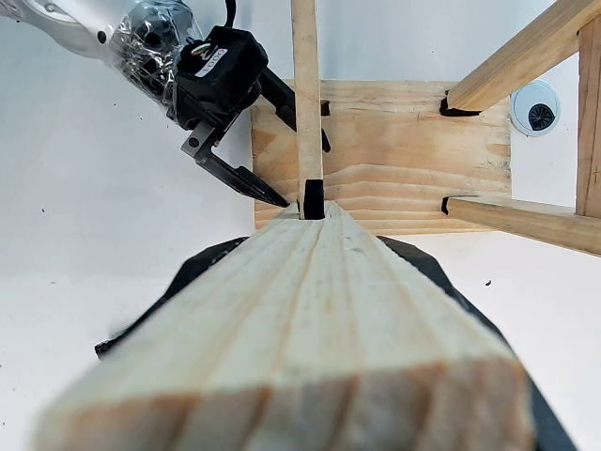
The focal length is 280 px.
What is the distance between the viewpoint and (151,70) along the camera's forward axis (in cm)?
17.6

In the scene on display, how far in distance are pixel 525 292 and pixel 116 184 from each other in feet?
1.28

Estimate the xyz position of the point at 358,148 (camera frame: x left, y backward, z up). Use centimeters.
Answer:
(-4.5, -24.3, 7.5)

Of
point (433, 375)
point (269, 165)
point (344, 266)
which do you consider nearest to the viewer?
point (433, 375)

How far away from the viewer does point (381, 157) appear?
245mm

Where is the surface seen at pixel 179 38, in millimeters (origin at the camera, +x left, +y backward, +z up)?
(76, -173, 120)

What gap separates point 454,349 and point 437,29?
315mm

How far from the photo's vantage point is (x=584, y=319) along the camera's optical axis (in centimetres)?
27.7

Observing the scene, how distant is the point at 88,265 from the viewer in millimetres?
252

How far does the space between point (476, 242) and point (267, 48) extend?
0.853ft

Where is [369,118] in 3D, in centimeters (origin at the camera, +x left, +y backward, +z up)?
(-5.5, -24.5, 10.1)

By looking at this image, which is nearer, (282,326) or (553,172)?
(282,326)

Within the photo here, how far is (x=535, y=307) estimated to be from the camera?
0.900 feet

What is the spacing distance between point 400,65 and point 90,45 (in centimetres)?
23.8

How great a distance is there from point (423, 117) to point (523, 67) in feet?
0.27

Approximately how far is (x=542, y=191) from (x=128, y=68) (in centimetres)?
35.4

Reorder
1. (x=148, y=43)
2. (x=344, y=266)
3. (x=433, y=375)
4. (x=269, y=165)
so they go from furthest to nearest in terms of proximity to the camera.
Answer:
(x=269, y=165)
(x=148, y=43)
(x=344, y=266)
(x=433, y=375)

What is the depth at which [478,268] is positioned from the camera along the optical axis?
0.27 metres

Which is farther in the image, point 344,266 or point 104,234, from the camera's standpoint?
point 104,234

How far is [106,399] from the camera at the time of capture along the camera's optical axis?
0.04 meters

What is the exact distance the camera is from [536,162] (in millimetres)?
269

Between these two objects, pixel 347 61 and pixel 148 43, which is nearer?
pixel 148 43

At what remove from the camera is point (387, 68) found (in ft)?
0.85
